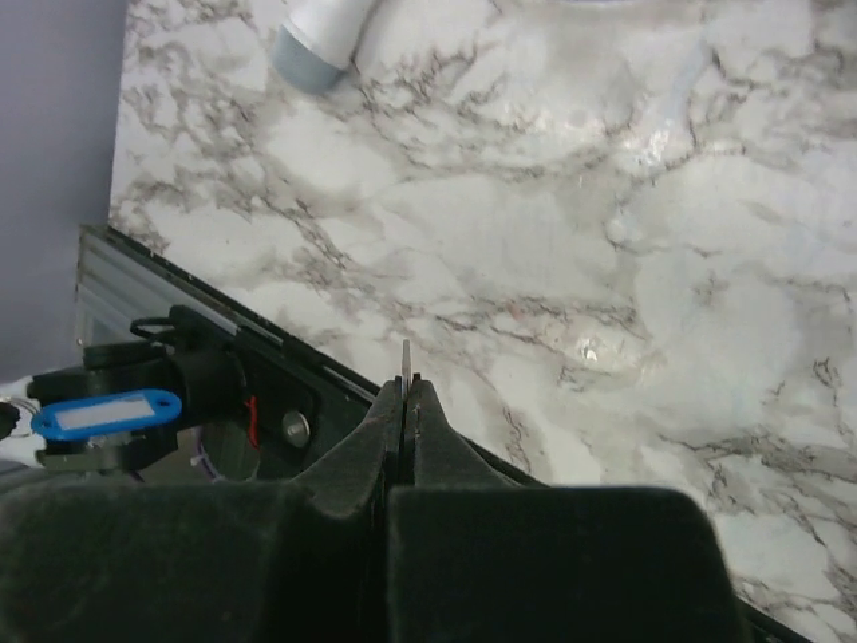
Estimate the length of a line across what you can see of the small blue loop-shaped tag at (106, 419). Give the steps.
Actual size: about 2.6 cm
Endpoints: (103, 395), (109, 434)
Apparent size = sqrt((109 - 103)^2 + (434 - 395)^2) = 39 px
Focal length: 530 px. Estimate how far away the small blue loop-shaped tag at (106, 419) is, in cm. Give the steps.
Distance from the camera = focal length * actual size / apparent size = 530 * 2.6 / 39 = 35.3 cm
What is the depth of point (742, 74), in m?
0.240
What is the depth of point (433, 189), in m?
0.337
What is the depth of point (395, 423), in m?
0.110
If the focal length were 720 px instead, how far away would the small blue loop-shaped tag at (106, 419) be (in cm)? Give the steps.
Distance from the camera = focal length * actual size / apparent size = 720 * 2.6 / 39 = 48.0 cm
